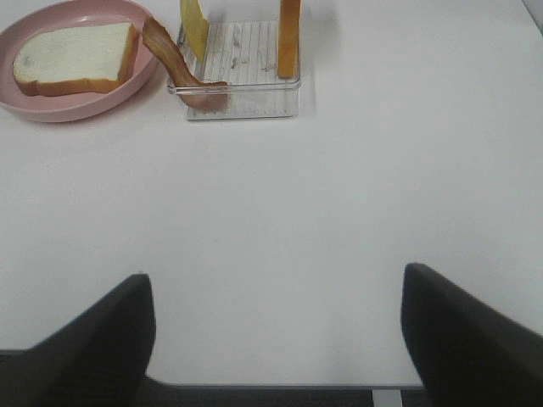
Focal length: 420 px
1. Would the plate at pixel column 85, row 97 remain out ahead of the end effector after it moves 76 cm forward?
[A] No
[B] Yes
A
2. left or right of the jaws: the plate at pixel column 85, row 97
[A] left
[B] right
A
